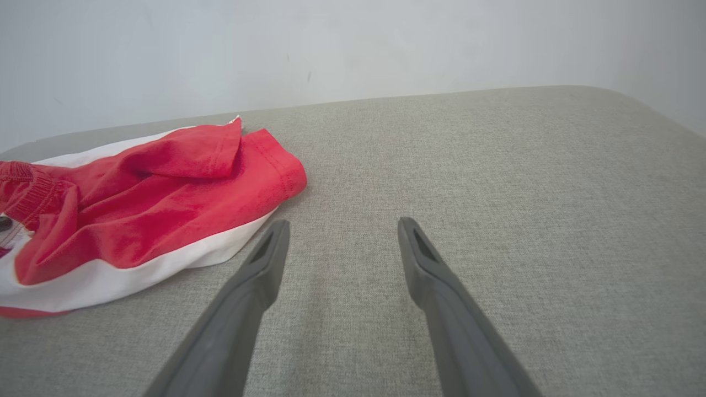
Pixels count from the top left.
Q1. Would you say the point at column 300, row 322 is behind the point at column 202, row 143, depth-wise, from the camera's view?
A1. no

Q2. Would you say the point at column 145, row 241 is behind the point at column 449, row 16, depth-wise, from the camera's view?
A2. no

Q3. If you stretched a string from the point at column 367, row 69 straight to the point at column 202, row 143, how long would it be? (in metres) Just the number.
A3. 0.38

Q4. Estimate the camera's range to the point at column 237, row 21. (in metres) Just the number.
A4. 0.46

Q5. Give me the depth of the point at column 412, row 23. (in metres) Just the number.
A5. 0.45

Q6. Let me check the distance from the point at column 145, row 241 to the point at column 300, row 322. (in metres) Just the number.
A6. 0.13

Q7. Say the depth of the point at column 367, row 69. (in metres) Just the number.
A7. 0.50

